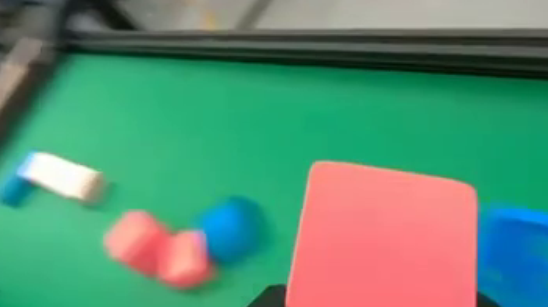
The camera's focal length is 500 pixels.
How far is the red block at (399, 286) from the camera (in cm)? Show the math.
Real size ~ 3.1 cm
Edges: (290, 270), (477, 298)
Apparent size = sqrt((477 - 290)**2 + (298 - 270)**2) = 189 px
Distance from the camera = focal length * real size / apparent size = 500 * 3.1 / 189 = 8.2 cm
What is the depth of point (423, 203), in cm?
8.9
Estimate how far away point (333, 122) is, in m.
0.336
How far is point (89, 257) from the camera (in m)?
0.406
